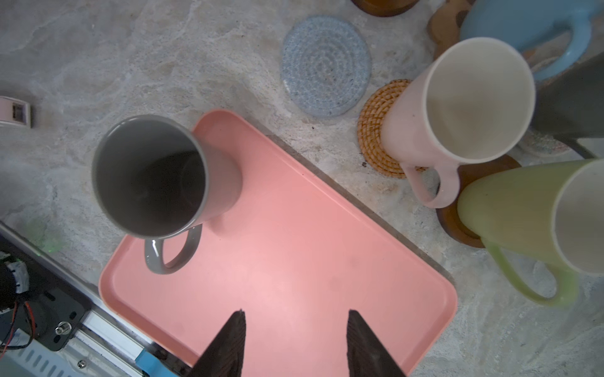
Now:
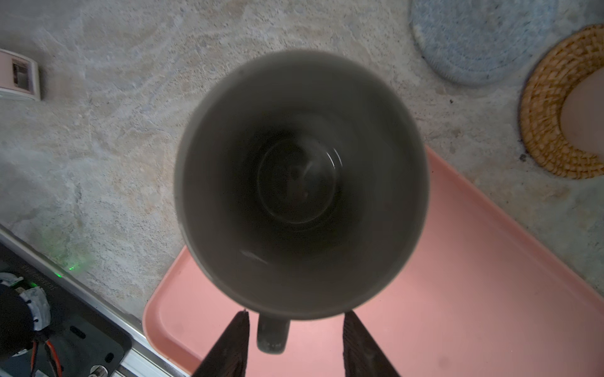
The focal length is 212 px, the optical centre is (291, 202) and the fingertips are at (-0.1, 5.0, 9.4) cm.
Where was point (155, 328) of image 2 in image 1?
[109, 293]
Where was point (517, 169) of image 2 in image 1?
[361, 172]
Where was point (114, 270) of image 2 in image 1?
[79, 249]
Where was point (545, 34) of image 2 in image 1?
[365, 86]
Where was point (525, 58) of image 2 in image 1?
[353, 101]
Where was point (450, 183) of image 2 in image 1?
[314, 182]
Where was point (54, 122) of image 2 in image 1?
[40, 143]
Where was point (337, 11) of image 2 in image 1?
[234, 71]
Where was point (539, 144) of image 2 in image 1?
[370, 155]
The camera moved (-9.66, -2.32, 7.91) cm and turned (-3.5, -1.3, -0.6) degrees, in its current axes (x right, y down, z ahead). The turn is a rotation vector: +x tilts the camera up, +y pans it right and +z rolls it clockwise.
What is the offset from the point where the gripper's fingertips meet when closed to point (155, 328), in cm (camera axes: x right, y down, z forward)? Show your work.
Match in image 1: (109, 293)
Lens distortion: small
With the camera's turn undone = (109, 293) rotated by (3.5, 1.3, 0.6) degrees = (120, 275)
Shift in y = 275 - 328 = -53 px
Pixels from centre = 275 - 202 = 73 px
Depth = (focal length · move down - pixels from centre · move ahead) / shift = (212 · (-2.32) - 73 · 7.91) / (-53) = (-491.84 - 577.43) / (-53) = -1069.27 / (-53) = 20.2 cm
Right of the camera ≈ -12.9 cm
Down from the camera ≈ 11.2 cm
From the fingertips = (right, down, depth) - fingertips = (-12.9, 11.2, 20.2) - (-0.1, 5.0, 9.4) = (-12.8, 6.2, 10.8) cm
Is that point where the fingertips would close? no
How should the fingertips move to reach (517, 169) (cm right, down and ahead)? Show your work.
Match in image 1: (361, 172)
Lens distortion: small
With the camera's turn undone = (361, 172) rotated by (3.5, 1.3, 0.6) degrees = (368, 159)
Shift in x = 368 - 517 = -149 px
Pixels from centre = 368 - 291 = 77 px
Depth = (focal length · move right - pixels from centre · move ahead) / shift = (212 · (-9.66) - 77 · 7.91) / (-149) = (-2047.92 - 609.07) / (-149) = -2656.99 / (-149) = 17.8 cm
Right of the camera = (x - centre x) · depth / focal length = (517 - 291) · 17.8 / 212 = 19.0 cm
Down from the camera = (y - centre y) · depth / focal length = (169 - 202) · 17.8 / 212 = -2.8 cm
From the fingertips = (right, down, depth) - fingertips = (19.0, -2.8, 17.8) - (-0.1, 5.0, 9.4) = (19.1, -7.8, 8.4) cm
Is that point where the fingertips would close? no
